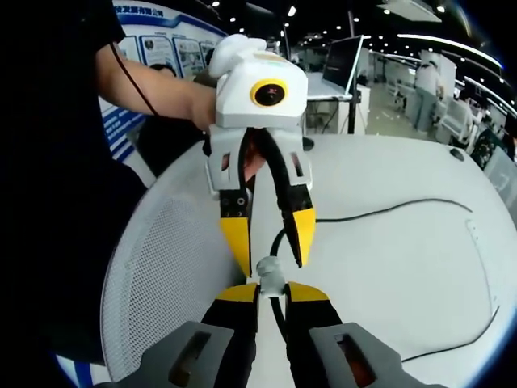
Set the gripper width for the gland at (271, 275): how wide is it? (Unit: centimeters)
1.7 centimeters
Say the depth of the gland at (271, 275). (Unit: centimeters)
11.6 centimeters
